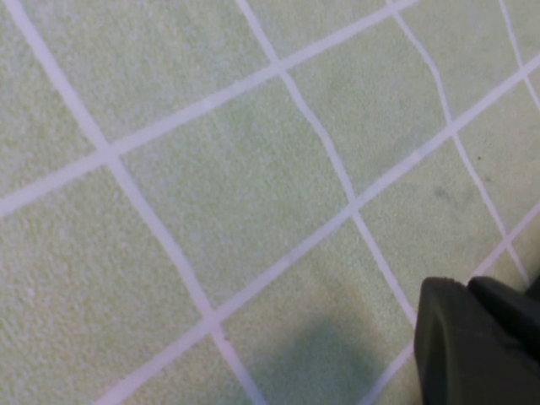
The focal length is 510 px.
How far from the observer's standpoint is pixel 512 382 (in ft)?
0.225

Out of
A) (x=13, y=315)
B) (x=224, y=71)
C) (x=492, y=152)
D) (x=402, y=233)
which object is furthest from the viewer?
(x=492, y=152)

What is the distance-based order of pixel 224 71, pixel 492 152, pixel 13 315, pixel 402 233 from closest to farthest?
1. pixel 13 315
2. pixel 224 71
3. pixel 402 233
4. pixel 492 152

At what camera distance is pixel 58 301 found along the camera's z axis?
0.089 meters

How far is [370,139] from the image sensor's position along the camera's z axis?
0.438 feet

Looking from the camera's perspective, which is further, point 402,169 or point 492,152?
point 492,152

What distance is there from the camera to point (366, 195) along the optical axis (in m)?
0.131

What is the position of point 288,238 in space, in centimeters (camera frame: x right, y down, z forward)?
(0.5, 0.7, 11.6)

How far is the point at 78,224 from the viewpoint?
0.093 meters

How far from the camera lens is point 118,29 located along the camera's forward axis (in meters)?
0.103

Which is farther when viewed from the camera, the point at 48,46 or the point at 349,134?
the point at 349,134

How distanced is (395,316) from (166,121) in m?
0.075

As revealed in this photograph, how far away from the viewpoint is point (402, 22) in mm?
146

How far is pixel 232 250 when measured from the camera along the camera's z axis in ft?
0.355

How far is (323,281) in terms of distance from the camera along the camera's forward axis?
0.120 meters

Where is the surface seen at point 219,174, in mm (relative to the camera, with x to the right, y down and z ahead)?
(-10, -7, 109)

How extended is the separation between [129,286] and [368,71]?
84 millimetres

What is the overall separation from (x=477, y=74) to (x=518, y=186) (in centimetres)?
3.8

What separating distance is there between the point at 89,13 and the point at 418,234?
0.315 feet

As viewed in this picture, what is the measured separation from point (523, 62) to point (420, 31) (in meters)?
0.050

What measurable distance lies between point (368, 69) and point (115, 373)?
97mm

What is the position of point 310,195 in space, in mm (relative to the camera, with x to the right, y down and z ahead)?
(10, -3, 121)

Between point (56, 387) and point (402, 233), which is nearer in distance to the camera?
point (56, 387)
